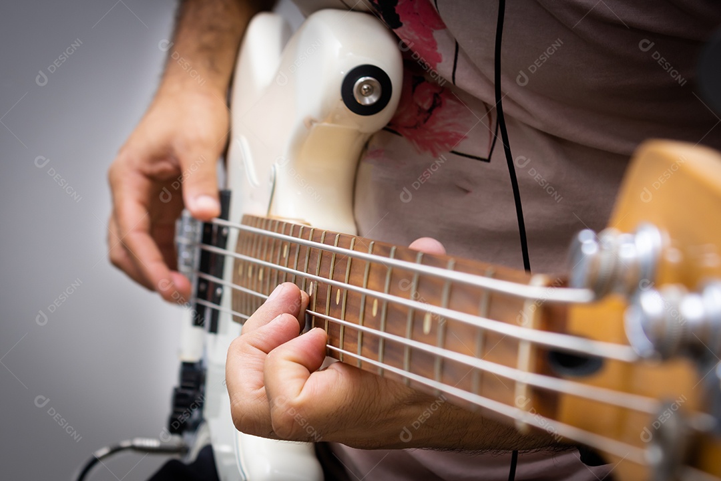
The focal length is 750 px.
Operator: From this photo, how wide is the tuning peg at [614, 260]?
(A) 2.8 centimetres
(B) 1.3 centimetres
(C) 0.3 centimetres
(D) 0.6 centimetres
Robot: (A) 2.8 centimetres
Operator: For my lab report, what is the width of the guitar neck at [405, 311]?
(A) 5.1 centimetres
(B) 2.5 centimetres
Robot: (A) 5.1 centimetres
Operator: What's the straight distance from the guitar neck at [405, 311] over to the tuning peg at [614, 260]?
(A) 2.0 centimetres
(B) 4.4 centimetres
(C) 9.6 centimetres
Robot: (C) 9.6 centimetres
Operator: For my depth test, please say which of the tuning peg at [614, 260] and the guitar neck at [405, 311] is the farther object.
(A) the tuning peg
(B) the guitar neck
Robot: (B) the guitar neck
